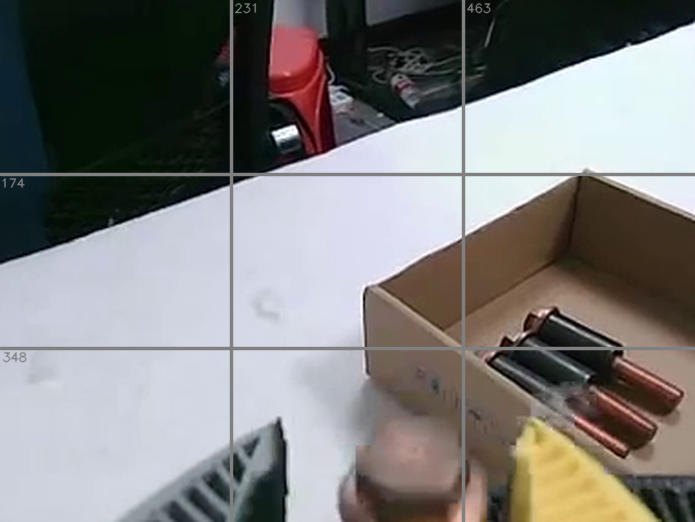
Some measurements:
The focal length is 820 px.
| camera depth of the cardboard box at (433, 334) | 0.389 metres |
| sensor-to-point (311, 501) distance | 0.386 metres |
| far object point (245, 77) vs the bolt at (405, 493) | point (245, 77) |
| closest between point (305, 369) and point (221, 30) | point (305, 369) |
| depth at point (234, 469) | 0.107 metres |
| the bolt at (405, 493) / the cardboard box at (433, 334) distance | 0.262 metres |
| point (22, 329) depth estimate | 0.501 metres |
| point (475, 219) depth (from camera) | 0.574 metres |
